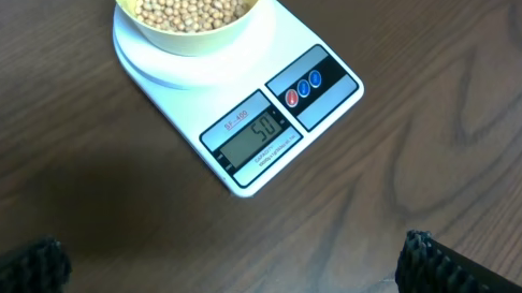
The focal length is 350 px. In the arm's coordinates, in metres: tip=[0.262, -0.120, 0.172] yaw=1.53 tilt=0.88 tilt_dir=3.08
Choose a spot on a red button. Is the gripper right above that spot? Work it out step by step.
Red button: at (291, 94)
Where the gripper would land: (228, 279)
Offset right in the picture ≈ 0.051 m
Offset up in the picture ≈ 0.143 m
Picture right, in the arm's axes = (cos(yaw), sin(yaw)) = (cos(1.53), sin(1.53)) = (0.041, 0.999)
Picture up, in the arm's axes = (-sin(yaw), cos(yaw)) = (-0.999, 0.041)
Move = offset right · picture right + offset up · picture up = 0.051 · (0.041, 0.999) + 0.143 · (-0.999, 0.041) = (-0.141, 0.057) m
Target = tip + move = (0.262, -0.120) + (-0.141, 0.057) = (0.121, -0.063) m
Length of the move = √((-0.141)² + 0.057²) = 0.152 m
Lined up (within 0.02 m)? 0.152 ≥ 0.02, so no
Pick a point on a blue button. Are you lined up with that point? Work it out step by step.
Blue button: at (315, 75)
Where the gripper would land: (228, 279)
Offset right in the picture ≈ 0.072 m
Offset up in the picture ≈ 0.163 m
Picture right, in the arm's axes = (cos(yaw), sin(yaw)) = (cos(1.53), sin(1.53)) = (0.041, 0.999)
Picture up, in the arm's axes = (-sin(yaw), cos(yaw)) = (-0.999, 0.041)
Move = offset right · picture right + offset up · picture up = 0.072 · (0.041, 0.999) + 0.163 · (-0.999, 0.041) = (-0.160, 0.079) m
Target = tip + move = (0.262, -0.120) + (-0.160, 0.079) = (0.102, -0.041) m
Length of the move = √((-0.160)² + 0.079²) = 0.178 m
Lined up (within 0.02 m)? 0.178 ≥ 0.02, so no
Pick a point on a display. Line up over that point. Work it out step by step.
Display: at (260, 132)
Where the gripper would land: (228, 279)
Offset right in the picture ≈ 0.025 m
Offset up in the picture ≈ 0.109 m
Picture right, in the arm's axes = (cos(yaw), sin(yaw)) = (cos(1.53), sin(1.53)) = (0.041, 0.999)
Picture up, in the arm's axes = (-sin(yaw), cos(yaw)) = (-0.999, 0.041)
Move = offset right · picture right + offset up · picture up = 0.025 · (0.041, 0.999) + 0.109 · (-0.999, 0.041) = (-0.108, 0.029) m
Target = tip + move = (0.262, -0.120) + (-0.108, 0.029) = (0.154, -0.091) m
Length of the move = √((-0.108)² + 0.029²) = 0.112 m
Lined up before the move (within 0.02 m)? 0.112 ≥ 0.02, so no
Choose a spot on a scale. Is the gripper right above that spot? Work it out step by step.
Scale: at (250, 98)
Where the gripper would land: (228, 279)
Offset right in the picture ≈ 0.016 m
Offset up in the picture ≈ 0.138 m
Picture right, in the arm's axes = (cos(yaw), sin(yaw)) = (cos(1.53), sin(1.53)) = (0.041, 0.999)
Picture up, in the arm's axes = (-sin(yaw), cos(yaw)) = (-0.999, 0.041)
Move = offset right · picture right + offset up · picture up = 0.016 · (0.041, 0.999) + 0.138 · (-0.999, 0.041) = (-0.137, 0.022) m
Target = tip + move = (0.262, -0.120) + (-0.137, 0.022) = (0.125, -0.098) m
Length of the move = √((-0.137)² + 0.022²) = 0.139 m
Lined up (within 0.02 m)? 0.139 ≥ 0.02, so no
